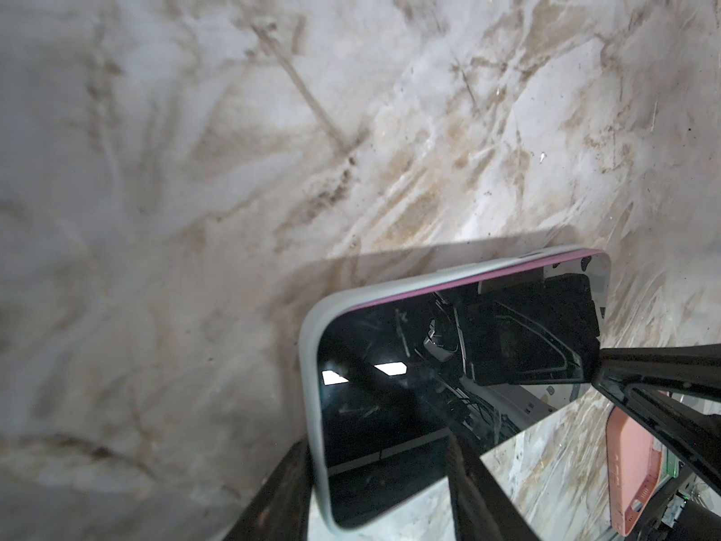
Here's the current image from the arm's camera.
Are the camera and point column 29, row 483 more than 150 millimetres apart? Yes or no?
no
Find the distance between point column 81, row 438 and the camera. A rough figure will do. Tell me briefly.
Roughly 69 millimetres from the viewpoint.
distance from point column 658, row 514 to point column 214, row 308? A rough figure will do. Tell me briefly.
About 491 millimetres, straight-line.
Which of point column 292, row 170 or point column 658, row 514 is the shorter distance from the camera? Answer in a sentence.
The closer one is point column 292, row 170.
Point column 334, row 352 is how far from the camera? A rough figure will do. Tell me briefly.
Somewhere near 80 millimetres.
